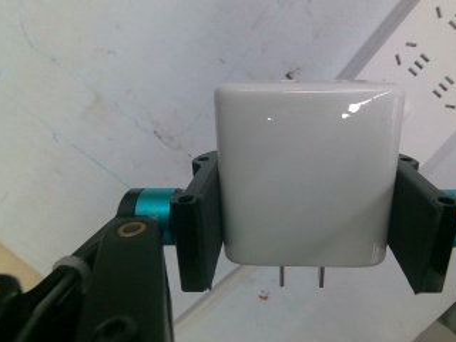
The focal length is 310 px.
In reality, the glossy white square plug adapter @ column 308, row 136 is 5.0 cm wide.
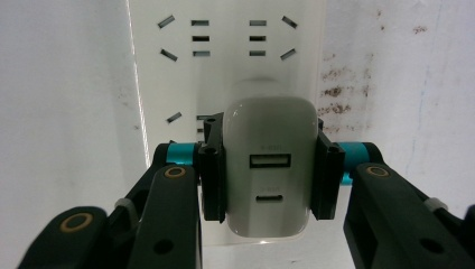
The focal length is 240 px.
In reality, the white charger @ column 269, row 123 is 3.1 cm wide.
